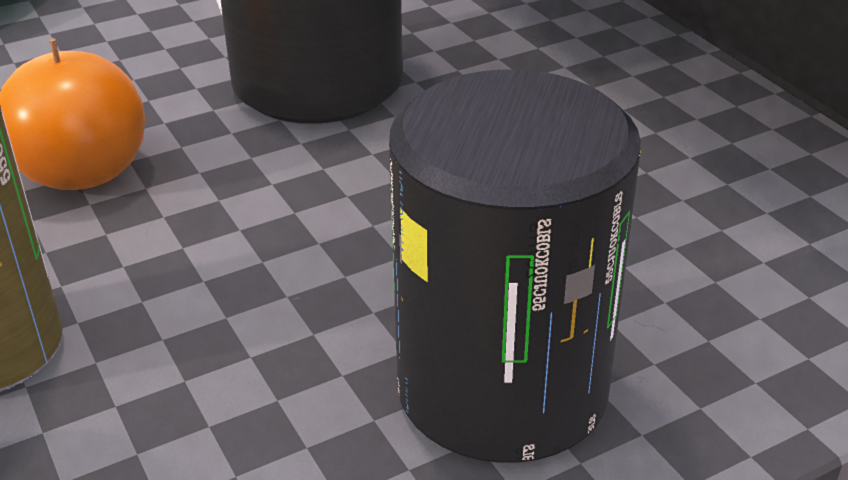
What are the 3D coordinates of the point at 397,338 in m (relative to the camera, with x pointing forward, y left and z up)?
(0.362, 0.009, -0.033)

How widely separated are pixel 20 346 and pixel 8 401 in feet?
0.070

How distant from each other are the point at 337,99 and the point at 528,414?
0.229m

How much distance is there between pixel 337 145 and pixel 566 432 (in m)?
0.215

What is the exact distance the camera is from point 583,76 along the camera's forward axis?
569mm

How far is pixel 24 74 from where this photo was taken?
461 mm

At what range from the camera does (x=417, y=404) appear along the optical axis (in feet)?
1.182

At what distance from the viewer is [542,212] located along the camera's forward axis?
11.62 inches

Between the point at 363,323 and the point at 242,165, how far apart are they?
0.126 metres

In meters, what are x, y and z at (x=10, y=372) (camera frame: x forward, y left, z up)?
(0.382, 0.145, -0.046)

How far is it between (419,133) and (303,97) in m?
0.213

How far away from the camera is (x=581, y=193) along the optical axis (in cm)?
29.7

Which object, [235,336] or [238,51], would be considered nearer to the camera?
[235,336]

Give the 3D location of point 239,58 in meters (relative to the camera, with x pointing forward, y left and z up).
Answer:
(0.523, 0.088, 0.087)

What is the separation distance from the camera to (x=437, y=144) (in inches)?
12.27

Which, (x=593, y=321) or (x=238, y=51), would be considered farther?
(x=238, y=51)

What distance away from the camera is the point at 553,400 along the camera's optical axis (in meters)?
0.341

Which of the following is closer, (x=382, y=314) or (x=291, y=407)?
(x=291, y=407)

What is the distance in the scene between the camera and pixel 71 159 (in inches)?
18.06

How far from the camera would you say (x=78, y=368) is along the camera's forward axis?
398 millimetres

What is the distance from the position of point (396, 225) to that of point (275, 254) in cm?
13.3

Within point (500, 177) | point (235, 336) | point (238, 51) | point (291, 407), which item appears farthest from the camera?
point (238, 51)

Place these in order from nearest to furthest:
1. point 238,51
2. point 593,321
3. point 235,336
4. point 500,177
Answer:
point 500,177 → point 593,321 → point 235,336 → point 238,51
